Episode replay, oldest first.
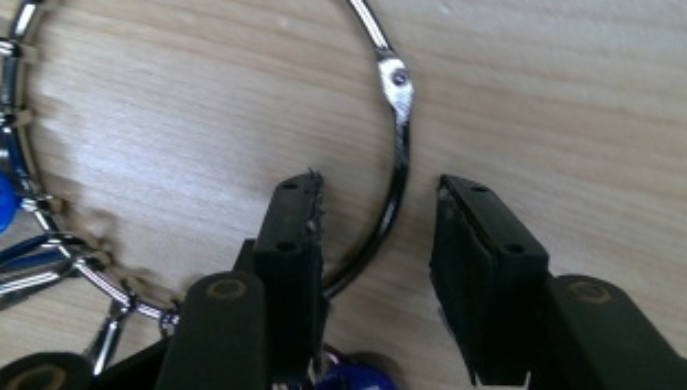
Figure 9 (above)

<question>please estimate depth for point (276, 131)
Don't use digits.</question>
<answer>Eleven centimetres.</answer>
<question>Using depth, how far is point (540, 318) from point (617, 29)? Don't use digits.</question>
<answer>Seven centimetres.</answer>
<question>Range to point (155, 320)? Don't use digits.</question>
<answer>Twelve centimetres.</answer>
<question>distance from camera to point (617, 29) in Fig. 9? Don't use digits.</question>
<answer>Ten centimetres.</answer>
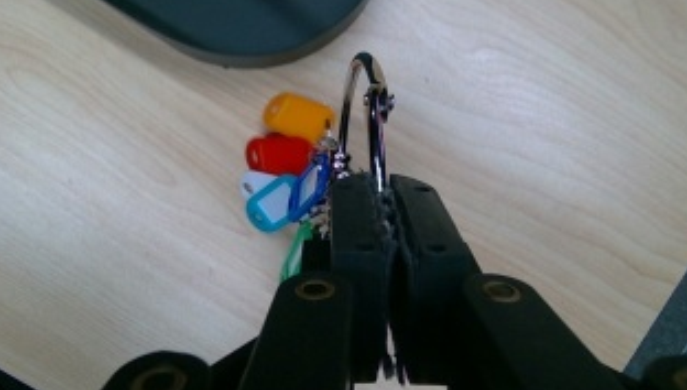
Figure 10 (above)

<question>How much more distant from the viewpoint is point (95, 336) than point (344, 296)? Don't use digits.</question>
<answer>Eighteen centimetres.</answer>
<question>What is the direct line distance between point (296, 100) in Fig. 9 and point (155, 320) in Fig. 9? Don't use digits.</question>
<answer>Six centimetres.</answer>
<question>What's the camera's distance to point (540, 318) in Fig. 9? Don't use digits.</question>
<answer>Seven centimetres.</answer>
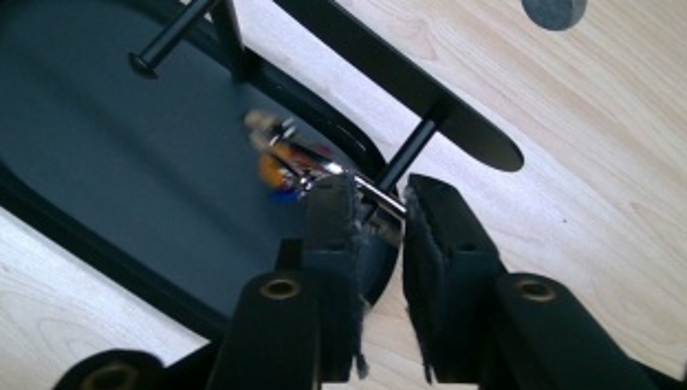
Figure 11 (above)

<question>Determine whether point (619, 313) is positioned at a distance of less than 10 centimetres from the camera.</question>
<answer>No.</answer>
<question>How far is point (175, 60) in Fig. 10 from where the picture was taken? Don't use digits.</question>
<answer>Twenty-five centimetres.</answer>
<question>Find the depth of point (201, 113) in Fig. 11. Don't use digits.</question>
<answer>Thirty centimetres.</answer>
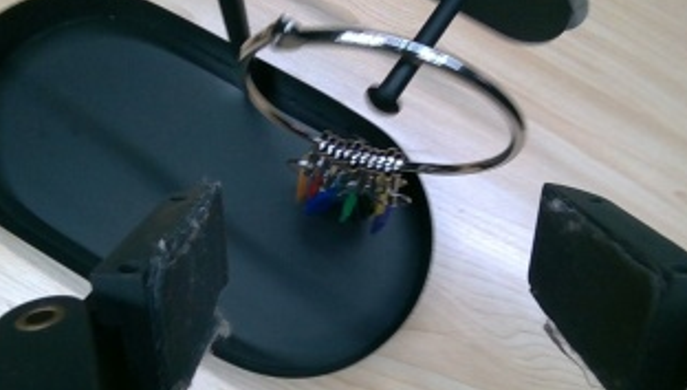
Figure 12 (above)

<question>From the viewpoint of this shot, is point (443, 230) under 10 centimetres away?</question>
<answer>No.</answer>
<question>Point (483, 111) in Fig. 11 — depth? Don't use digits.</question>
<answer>Thirty-three centimetres.</answer>
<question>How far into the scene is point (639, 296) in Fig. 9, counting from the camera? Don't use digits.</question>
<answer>Eleven centimetres.</answer>
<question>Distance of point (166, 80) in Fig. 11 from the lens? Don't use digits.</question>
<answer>Thirty centimetres.</answer>
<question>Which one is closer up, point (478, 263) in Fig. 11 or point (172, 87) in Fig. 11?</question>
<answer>Point (478, 263) in Fig. 11.</answer>
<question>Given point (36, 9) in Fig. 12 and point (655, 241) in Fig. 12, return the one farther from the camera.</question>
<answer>Point (36, 9) in Fig. 12.</answer>
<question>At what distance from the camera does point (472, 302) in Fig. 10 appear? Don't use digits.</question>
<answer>Seven centimetres.</answer>
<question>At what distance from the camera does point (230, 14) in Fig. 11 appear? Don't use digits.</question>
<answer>Twenty-two centimetres.</answer>
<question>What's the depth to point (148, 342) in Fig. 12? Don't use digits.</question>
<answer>Seven centimetres.</answer>
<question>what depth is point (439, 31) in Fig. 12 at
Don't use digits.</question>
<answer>Eleven centimetres.</answer>
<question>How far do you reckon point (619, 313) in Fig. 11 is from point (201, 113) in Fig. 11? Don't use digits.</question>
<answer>Thirty-two centimetres.</answer>
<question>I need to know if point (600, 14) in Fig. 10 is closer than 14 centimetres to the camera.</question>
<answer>No.</answer>
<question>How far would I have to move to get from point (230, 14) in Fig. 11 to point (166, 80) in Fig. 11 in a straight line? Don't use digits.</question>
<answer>Ten centimetres.</answer>
